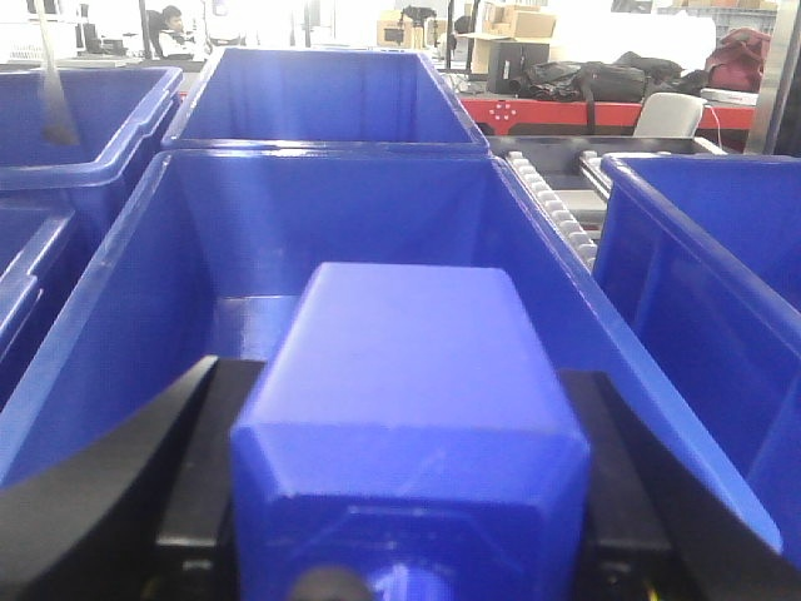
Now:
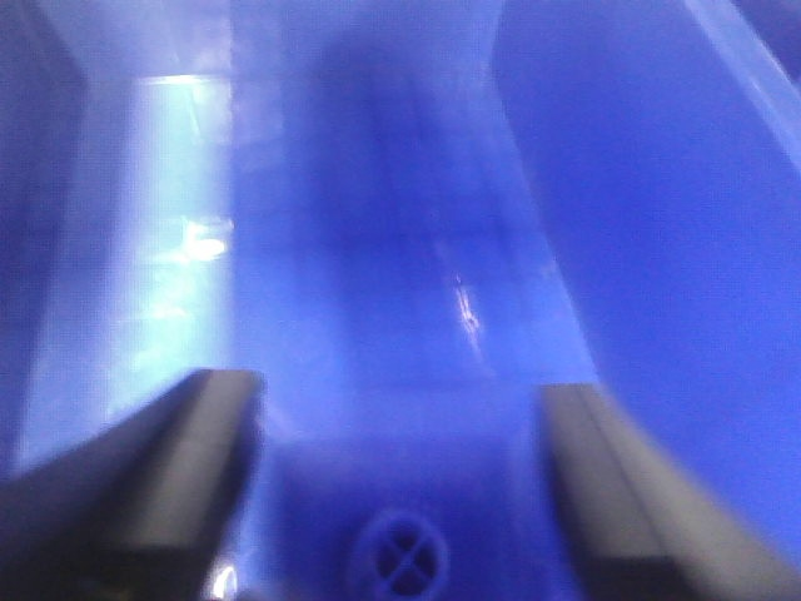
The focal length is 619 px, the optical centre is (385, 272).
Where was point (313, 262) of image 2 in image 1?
hidden
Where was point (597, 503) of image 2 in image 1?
moved
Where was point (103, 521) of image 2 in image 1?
on the gripper
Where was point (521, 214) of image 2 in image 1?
hidden
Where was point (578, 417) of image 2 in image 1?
moved
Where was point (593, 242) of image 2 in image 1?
hidden
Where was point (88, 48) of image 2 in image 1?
[221, 276]
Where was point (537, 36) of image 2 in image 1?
[485, 269]
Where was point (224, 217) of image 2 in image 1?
hidden
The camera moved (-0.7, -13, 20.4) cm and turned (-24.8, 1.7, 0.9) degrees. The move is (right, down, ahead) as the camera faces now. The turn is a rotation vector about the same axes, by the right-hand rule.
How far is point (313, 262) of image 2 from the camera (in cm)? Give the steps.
Match in image 1: hidden, so can't triangulate
Depth by eye ≈ 35.5 cm
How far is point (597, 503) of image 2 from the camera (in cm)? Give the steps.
Match in image 1: it moved, so can't triangulate
Depth by eye ≈ 8.1 cm
